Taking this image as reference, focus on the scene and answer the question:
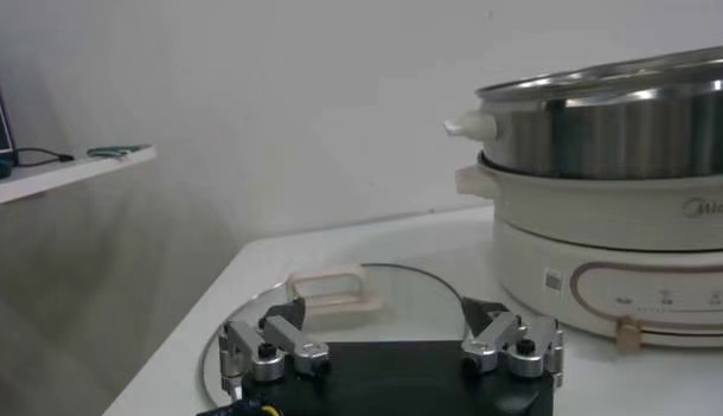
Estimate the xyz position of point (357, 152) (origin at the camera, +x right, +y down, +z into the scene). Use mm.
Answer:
(-7, -101, 712)

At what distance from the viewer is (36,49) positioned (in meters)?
0.68

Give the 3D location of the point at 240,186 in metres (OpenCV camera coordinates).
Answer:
(-0.230, -0.040, 0.740)

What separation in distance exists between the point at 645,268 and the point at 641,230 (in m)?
0.03

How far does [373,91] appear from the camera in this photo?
2.232 ft

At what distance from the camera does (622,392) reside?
28.5 centimetres

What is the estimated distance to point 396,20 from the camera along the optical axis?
645 millimetres

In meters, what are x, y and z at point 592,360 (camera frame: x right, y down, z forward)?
(0.193, 0.128, 0.320)

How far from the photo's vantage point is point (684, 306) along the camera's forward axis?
0.29 meters

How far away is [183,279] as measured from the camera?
79.9cm

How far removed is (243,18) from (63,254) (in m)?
0.60

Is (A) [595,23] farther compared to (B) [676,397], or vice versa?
(A) [595,23]

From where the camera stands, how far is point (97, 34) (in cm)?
67.3

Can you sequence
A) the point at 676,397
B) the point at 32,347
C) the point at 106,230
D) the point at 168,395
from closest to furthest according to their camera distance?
the point at 676,397 < the point at 168,395 < the point at 106,230 < the point at 32,347

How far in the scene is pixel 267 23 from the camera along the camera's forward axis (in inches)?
25.81

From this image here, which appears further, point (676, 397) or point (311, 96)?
point (311, 96)

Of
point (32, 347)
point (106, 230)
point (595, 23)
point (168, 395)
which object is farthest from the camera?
point (32, 347)

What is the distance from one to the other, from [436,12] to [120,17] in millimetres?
534

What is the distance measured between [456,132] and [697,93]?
181 mm

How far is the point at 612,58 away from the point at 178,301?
93.7 centimetres

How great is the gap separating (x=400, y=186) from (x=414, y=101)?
0.507 ft

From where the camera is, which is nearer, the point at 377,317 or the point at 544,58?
the point at 377,317

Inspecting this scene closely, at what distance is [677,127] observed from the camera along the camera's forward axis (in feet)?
0.83
